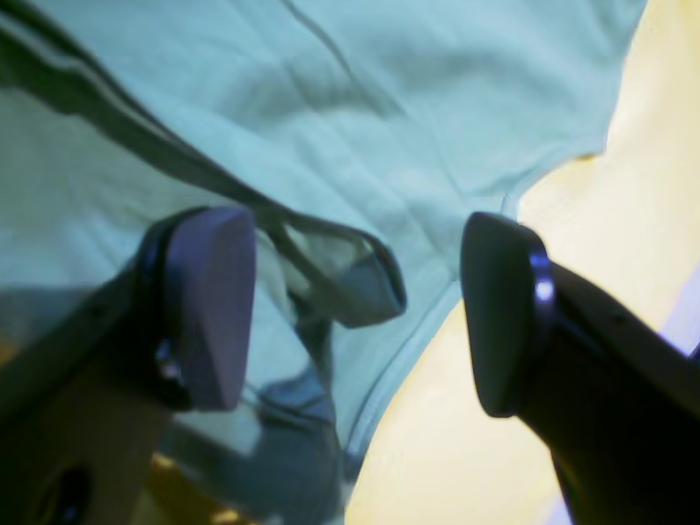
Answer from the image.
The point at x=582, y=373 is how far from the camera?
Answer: Close to 2.8 inches.
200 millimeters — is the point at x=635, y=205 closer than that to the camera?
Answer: No.
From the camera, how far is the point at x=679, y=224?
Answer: I'd estimate 13.5 inches.
